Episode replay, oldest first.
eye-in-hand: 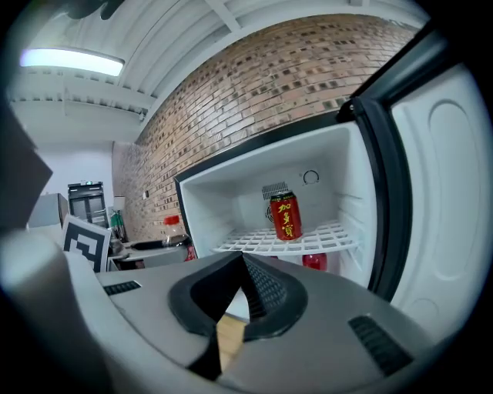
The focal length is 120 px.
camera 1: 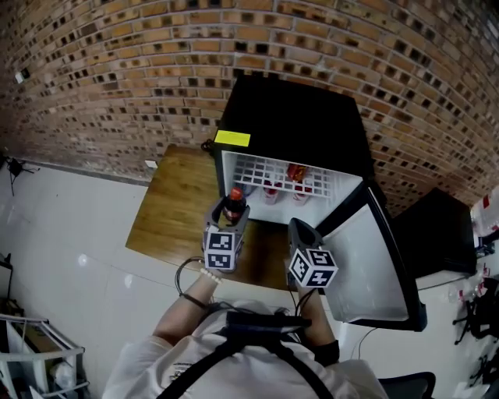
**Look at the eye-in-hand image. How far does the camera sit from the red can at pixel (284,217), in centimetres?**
24.6 cm.

